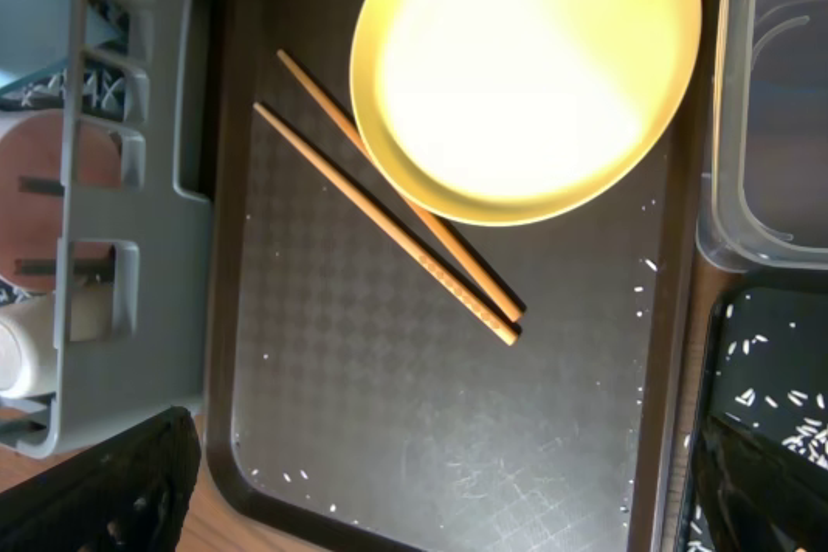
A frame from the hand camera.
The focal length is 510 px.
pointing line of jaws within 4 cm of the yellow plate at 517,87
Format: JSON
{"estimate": false}
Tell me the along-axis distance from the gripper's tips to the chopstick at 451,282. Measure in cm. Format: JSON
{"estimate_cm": 19.2}
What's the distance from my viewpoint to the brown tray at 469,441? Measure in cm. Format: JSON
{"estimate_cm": 29.2}
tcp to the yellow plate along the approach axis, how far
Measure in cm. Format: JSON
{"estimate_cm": 22.3}
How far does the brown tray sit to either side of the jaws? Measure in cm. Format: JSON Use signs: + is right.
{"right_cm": 1.7}
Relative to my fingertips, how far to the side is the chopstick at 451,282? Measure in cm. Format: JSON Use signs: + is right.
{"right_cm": 0.6}
